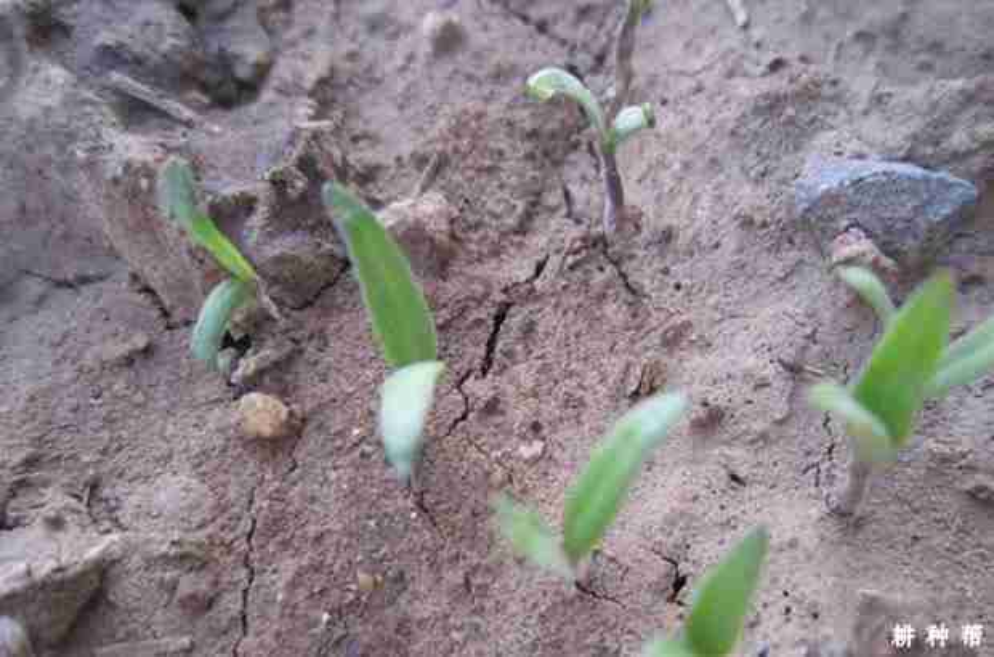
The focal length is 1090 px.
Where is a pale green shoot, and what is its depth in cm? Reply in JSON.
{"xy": [890, 385], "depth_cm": 11.9}
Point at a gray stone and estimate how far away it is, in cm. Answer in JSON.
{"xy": [884, 205], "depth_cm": 15.3}
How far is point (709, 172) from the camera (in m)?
0.172
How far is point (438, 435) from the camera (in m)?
0.154
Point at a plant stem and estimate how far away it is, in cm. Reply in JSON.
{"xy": [611, 189], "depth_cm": 16.8}
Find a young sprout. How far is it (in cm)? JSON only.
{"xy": [390, 327], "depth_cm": 13.7}
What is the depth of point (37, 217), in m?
0.173
